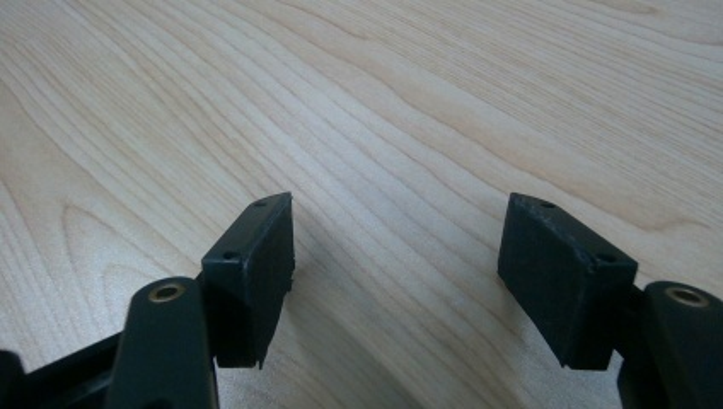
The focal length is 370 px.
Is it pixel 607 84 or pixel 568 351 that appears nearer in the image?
pixel 568 351

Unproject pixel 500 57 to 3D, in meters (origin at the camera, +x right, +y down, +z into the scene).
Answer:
(0.058, -0.061, 0.153)

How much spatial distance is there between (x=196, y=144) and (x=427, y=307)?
100 mm

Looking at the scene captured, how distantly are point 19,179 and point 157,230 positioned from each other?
6.0cm

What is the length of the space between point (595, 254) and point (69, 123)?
7.07 inches

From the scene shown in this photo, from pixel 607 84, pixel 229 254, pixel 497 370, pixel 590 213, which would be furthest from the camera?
pixel 607 84

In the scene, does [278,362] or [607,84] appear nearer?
[278,362]

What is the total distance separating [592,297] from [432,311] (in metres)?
0.046

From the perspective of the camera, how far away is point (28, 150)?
0.454 feet

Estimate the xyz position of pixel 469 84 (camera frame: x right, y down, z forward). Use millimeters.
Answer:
(43, -47, 146)

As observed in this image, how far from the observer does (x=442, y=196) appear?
121 millimetres

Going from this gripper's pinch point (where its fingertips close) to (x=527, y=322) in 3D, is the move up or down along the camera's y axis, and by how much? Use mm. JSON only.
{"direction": "down", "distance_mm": 26}

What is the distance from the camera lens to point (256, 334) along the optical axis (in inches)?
2.76

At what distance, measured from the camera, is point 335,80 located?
0.492 feet

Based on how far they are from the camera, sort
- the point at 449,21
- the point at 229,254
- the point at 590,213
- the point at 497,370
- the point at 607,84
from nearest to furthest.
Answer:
1. the point at 229,254
2. the point at 497,370
3. the point at 590,213
4. the point at 607,84
5. the point at 449,21

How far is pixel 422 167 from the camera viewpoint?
127mm

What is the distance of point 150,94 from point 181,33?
3.9cm

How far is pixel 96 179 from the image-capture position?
0.130m

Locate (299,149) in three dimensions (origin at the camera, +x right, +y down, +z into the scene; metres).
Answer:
(-0.022, -0.020, 0.133)

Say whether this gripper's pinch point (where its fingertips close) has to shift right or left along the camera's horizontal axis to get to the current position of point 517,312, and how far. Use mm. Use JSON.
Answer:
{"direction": "right", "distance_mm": 34}

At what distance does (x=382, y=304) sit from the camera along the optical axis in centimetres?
10.4

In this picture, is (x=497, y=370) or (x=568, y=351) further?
(x=497, y=370)

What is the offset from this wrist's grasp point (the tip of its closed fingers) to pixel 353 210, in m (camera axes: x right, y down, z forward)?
(-0.011, -0.004, 0.007)

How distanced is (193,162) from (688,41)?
0.665ft

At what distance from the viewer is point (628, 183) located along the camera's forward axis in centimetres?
12.0

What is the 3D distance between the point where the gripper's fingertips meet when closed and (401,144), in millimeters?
35

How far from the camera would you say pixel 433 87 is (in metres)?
0.146
